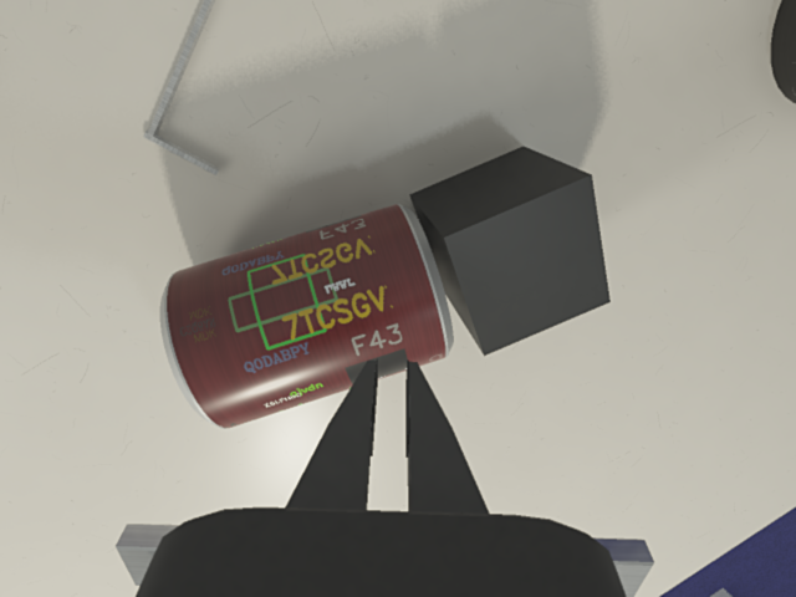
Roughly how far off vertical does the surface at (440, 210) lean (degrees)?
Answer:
0 deg.
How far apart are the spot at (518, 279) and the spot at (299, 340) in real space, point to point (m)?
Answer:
0.094 m.
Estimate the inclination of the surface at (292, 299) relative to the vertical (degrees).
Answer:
48 deg.
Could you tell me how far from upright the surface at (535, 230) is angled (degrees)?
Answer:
90 deg.
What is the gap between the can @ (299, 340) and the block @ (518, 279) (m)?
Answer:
0.005 m.
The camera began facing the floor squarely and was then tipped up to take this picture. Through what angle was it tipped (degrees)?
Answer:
30 deg.
